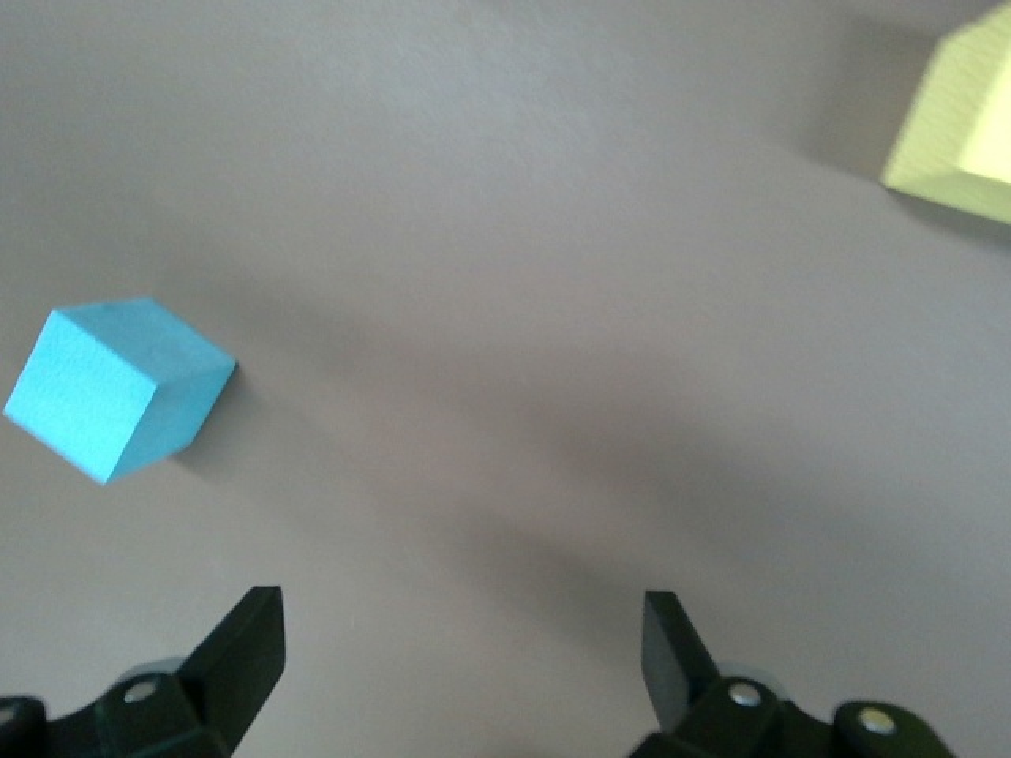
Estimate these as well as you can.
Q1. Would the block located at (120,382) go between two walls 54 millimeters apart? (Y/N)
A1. N

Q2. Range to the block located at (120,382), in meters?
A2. Looks like 0.273 meters.

